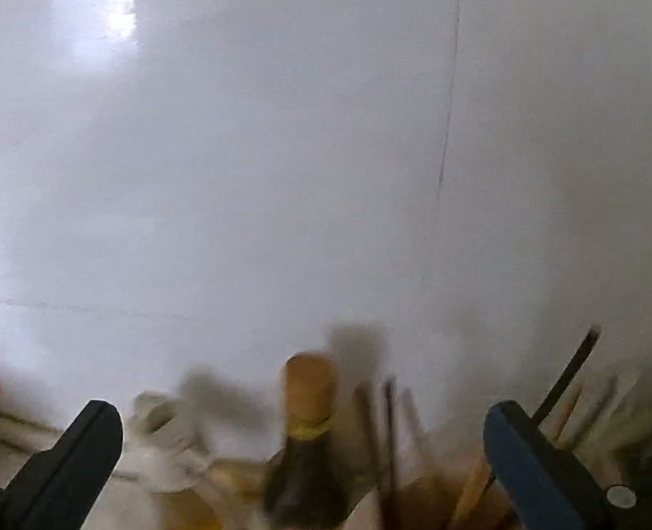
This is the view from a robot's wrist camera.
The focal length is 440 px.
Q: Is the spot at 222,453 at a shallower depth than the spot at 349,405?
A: no
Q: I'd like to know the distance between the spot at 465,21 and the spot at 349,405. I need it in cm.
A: approximately 26.8cm
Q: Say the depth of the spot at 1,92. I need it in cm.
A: approximately 18.8cm
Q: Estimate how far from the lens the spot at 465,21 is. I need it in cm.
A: approximately 17.1cm
